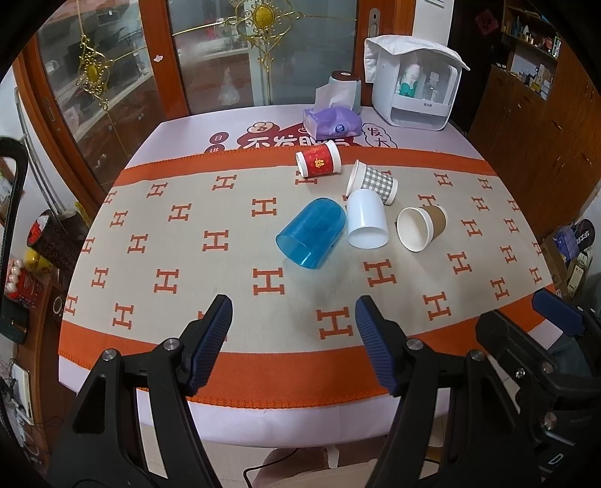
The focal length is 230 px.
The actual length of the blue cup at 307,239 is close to 116 millimeters.
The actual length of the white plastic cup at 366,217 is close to 103 millimeters.
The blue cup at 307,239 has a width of 72 millimeters.
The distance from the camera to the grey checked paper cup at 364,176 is 392 millimeters.
